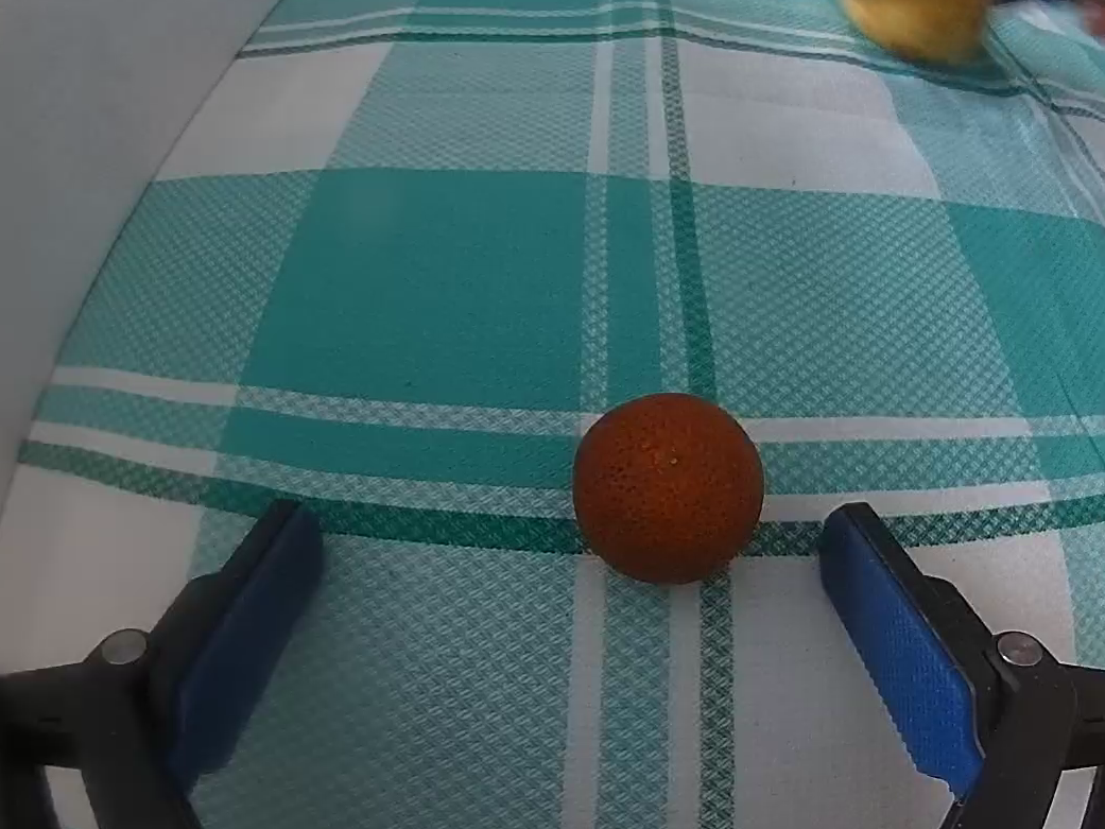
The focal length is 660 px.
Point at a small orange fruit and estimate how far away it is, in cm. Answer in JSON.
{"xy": [666, 473], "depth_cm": 9.6}
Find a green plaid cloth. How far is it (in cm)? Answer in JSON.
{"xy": [518, 172], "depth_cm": 17.2}
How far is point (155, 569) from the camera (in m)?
0.105
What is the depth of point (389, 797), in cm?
8.4
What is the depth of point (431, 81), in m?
0.202
